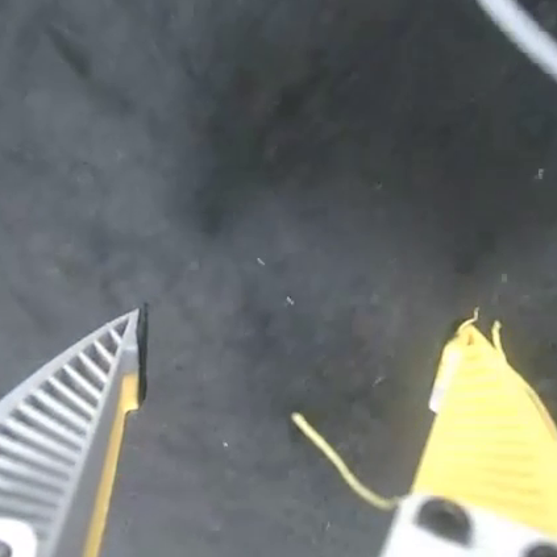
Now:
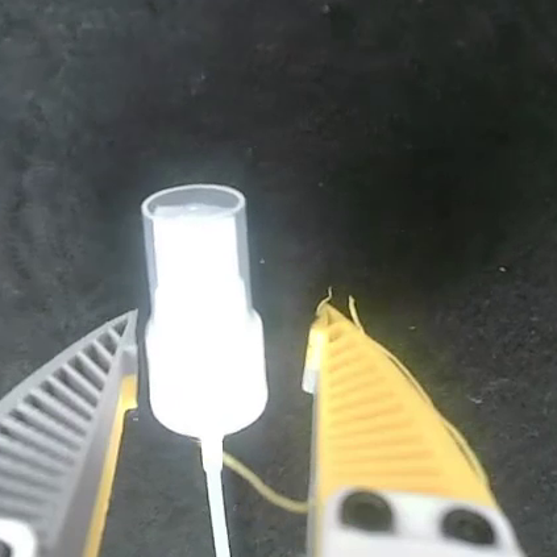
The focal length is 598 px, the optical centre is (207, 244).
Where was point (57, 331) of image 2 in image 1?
[167, 382]
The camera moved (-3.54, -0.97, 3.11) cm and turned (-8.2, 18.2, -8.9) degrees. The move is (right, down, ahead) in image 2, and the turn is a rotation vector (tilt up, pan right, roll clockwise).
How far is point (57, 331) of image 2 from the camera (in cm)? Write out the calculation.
Match in image 1: (167, 382)
Lens distortion: small
Corrected for the turn = (167, 382) rotated by (8.2, -18.2, 8.9) degrees = (-47, 278)
Parallax in x = -47 - 57 = -104 px
Pixels from centre = -47 - 207 = -254 px
Depth = (focal length * move right - pixels from centre * move ahead) / parallax = (598 * (-3.54) - (-254) * 3.11) / (-104) = (-2116.92 - (-789.94)) / (-104) = -1326.98 / (-104) = 12.8 cm
